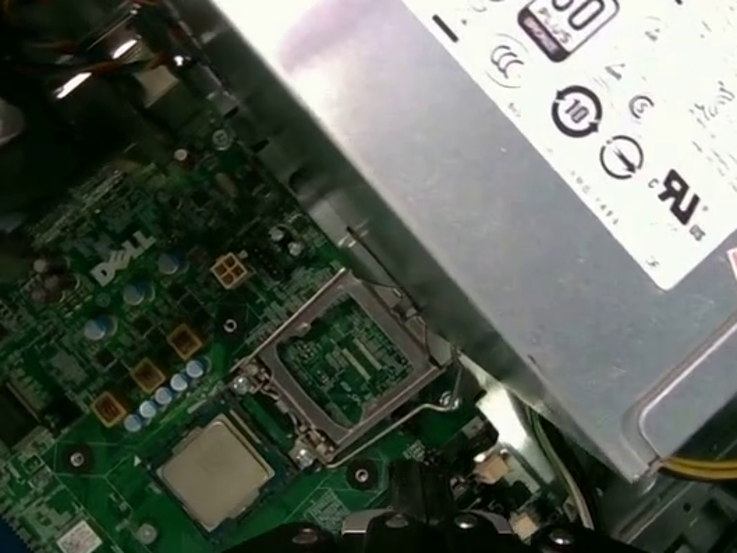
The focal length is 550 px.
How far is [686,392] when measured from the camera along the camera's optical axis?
0.227 feet

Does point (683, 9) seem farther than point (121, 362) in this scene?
No

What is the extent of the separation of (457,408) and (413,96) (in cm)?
16.2

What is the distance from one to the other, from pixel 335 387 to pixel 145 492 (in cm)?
8.1

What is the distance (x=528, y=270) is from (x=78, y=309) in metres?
0.192

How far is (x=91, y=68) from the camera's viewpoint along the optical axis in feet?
0.539

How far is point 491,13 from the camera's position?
70mm

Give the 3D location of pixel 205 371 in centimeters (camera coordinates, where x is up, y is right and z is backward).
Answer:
(-3.5, -6.1, -20.9)

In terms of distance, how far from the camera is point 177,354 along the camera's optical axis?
209 millimetres

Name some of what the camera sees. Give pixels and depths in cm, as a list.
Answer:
- cpu (215,470): 20.5 cm

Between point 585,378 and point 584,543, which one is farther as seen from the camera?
point 584,543

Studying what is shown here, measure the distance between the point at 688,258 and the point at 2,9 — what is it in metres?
0.157

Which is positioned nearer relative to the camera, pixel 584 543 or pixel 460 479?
pixel 584 543

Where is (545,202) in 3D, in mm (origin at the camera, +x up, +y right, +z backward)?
(9, 23, -69)

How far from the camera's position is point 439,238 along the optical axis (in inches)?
2.73

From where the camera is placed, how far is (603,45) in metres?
0.070

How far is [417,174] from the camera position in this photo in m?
0.069

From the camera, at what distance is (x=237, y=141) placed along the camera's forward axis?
0.211 metres
